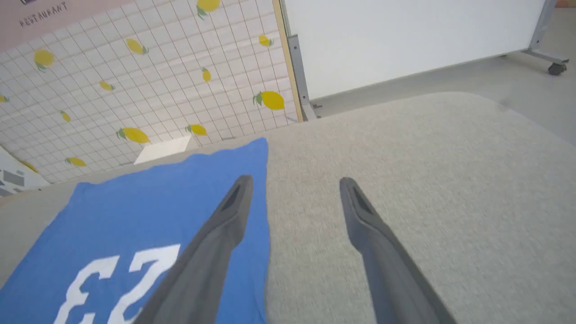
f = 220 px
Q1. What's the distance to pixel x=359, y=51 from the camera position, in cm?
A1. 87.1

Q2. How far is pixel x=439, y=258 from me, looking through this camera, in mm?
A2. 182

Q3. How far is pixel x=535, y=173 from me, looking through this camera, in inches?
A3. 8.8

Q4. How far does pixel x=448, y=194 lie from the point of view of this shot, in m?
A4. 0.224

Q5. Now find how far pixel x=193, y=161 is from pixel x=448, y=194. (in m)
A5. 0.347

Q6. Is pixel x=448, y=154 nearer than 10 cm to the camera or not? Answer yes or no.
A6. No

